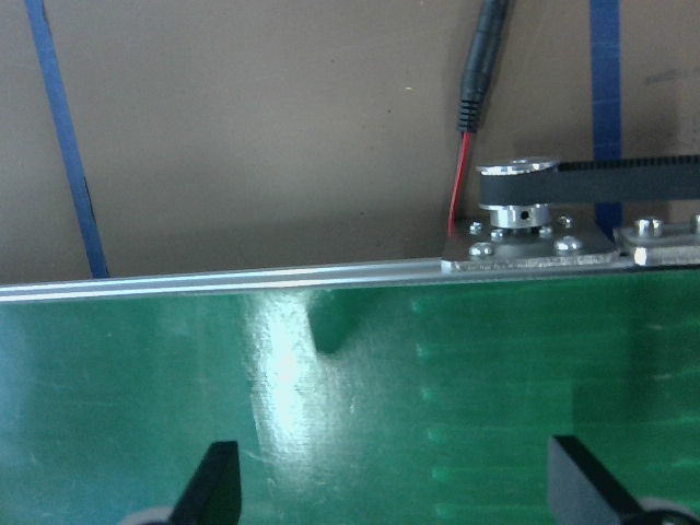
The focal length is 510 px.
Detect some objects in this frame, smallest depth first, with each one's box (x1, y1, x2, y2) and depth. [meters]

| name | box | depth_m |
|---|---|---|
| metal mounting plate | [616, 224, 700, 267] | 0.132 |
| metal mounting plate | [442, 214, 618, 271] | 0.145 |
| green conveyor belt | [0, 271, 700, 525] | 0.161 |
| black cable connector | [457, 0, 509, 133] | 0.187 |

